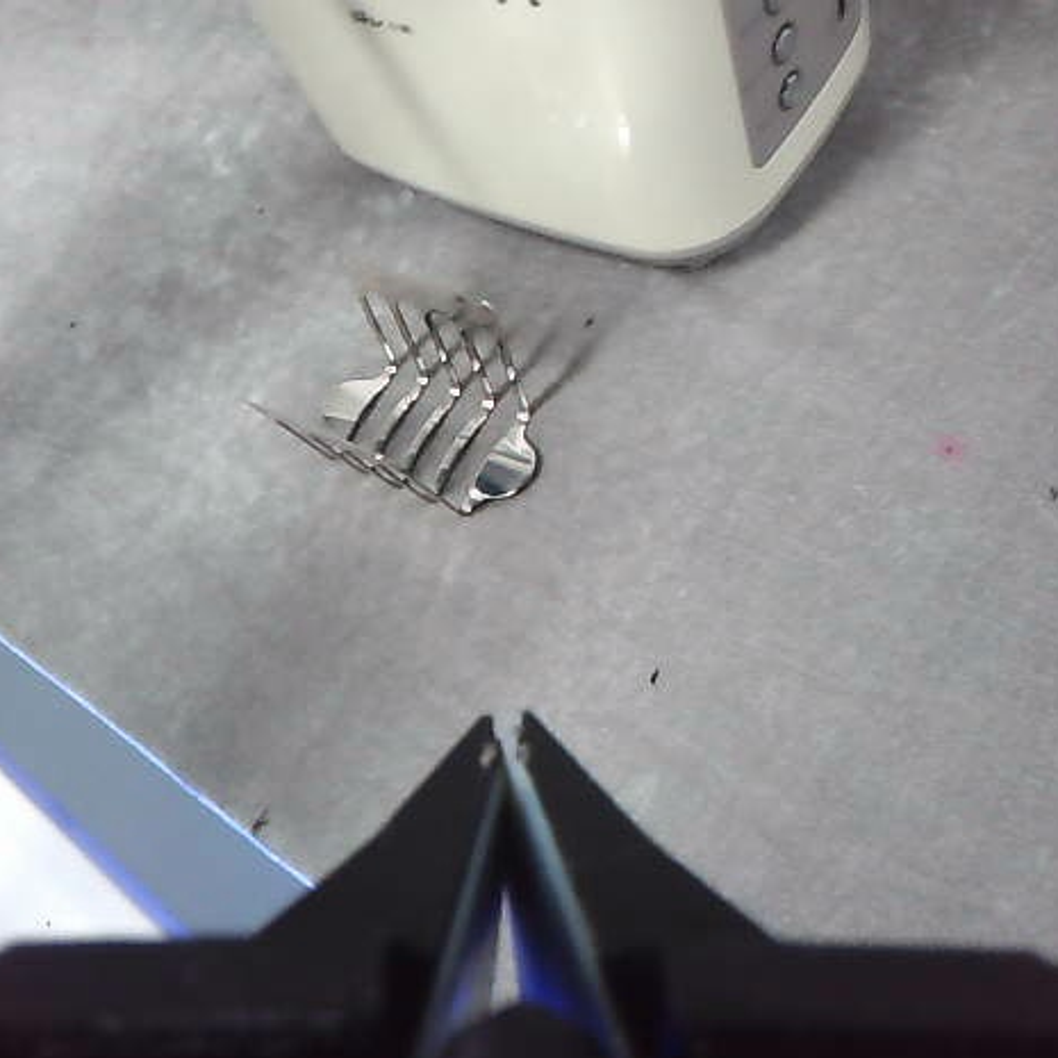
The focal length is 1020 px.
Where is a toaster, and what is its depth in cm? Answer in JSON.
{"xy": [622, 126], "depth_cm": 36.2}
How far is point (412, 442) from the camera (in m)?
0.449
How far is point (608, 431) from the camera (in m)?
0.419
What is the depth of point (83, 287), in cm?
57.1
